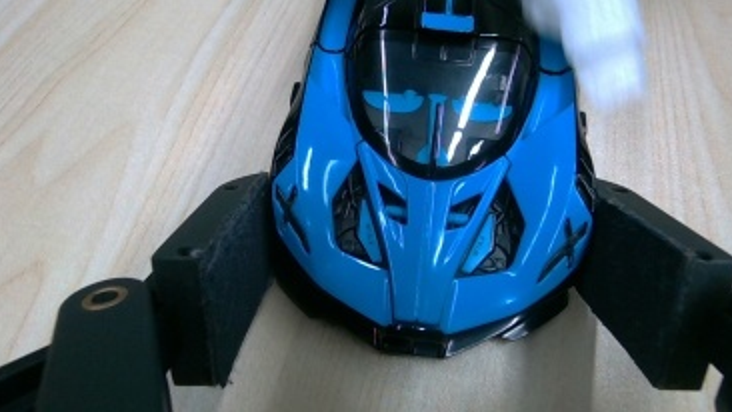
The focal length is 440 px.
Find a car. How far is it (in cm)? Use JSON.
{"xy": [435, 175], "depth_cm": 7.9}
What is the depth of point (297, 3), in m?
0.14
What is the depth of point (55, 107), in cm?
12.6
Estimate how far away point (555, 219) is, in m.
0.08
